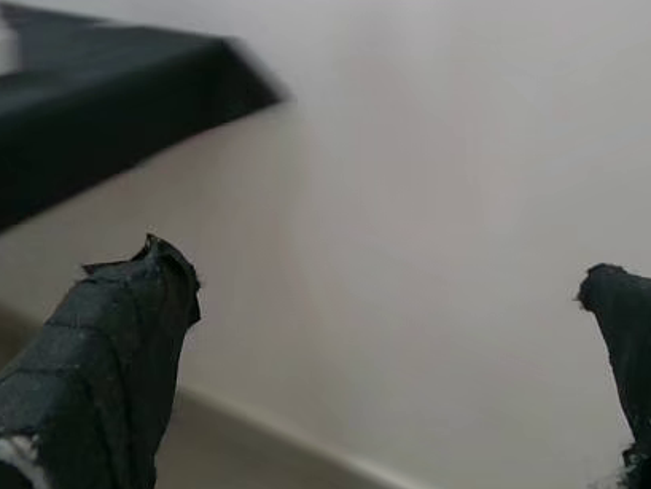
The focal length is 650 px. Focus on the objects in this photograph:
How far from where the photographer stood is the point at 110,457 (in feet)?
0.246

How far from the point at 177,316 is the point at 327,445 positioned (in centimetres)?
93.0

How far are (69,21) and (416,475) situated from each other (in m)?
0.758

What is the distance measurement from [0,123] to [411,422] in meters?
0.633

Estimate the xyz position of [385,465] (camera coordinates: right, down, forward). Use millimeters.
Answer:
(89, 318, 953)

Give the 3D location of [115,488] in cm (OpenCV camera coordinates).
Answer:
(-2.4, 2.8, 7.7)

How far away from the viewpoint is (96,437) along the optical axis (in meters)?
0.072

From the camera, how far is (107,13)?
792 mm

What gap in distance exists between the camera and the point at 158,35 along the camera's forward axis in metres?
0.729

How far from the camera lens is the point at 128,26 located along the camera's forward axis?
762 mm

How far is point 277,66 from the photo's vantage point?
0.711 meters

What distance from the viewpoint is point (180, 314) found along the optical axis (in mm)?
103

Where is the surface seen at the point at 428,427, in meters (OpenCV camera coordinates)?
(0.140, 0.245, 0.883)

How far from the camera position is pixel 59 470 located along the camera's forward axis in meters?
0.065

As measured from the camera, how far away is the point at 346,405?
928 millimetres
